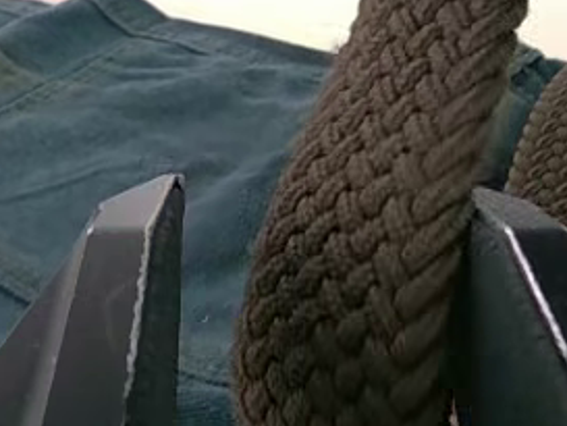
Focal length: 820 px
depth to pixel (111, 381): 2.5 inches
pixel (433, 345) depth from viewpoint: 3.2 inches
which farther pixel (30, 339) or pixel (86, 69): pixel (86, 69)
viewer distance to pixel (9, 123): 12.1 inches
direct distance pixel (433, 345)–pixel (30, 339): 1.5 inches
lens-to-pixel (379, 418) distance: 3.2 inches
